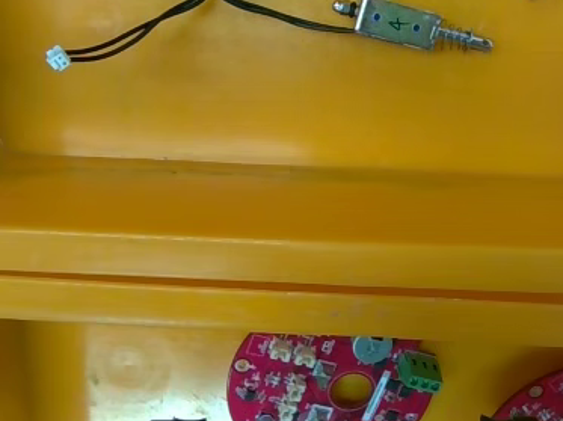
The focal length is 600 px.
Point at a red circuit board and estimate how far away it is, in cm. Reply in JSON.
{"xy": [298, 385], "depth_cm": 25.2}
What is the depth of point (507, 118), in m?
0.237
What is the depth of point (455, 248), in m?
0.184
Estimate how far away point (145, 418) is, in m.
0.274
